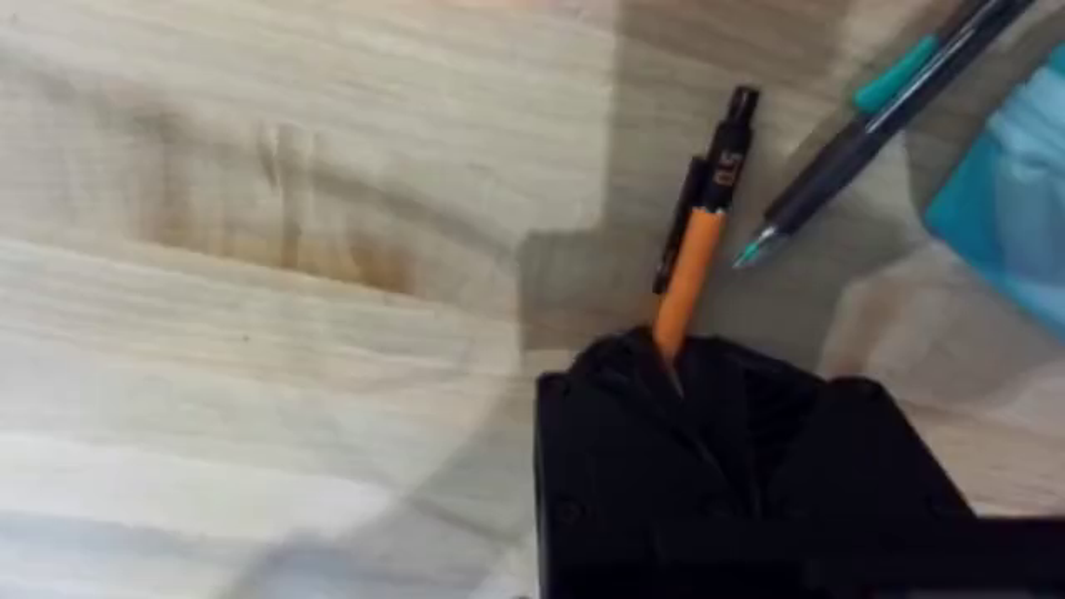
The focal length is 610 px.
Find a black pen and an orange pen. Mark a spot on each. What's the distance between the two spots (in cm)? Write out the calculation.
Black pen: pixel (896, 97), depth ≈ 15.8 cm
Orange pen: pixel (716, 172), depth ≈ 16.9 cm
Gap in the image plane ≈ 4.7 cm
Depth gap = 16.9 - 15.8 = 1.1 cm
Straight-line distance = √(gap in the image plane² + depth gap²) = √(4.7² + 1.1²) = 4.8 cm
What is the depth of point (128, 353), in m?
0.20
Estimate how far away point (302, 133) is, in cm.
16.2
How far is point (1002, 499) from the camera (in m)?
0.27
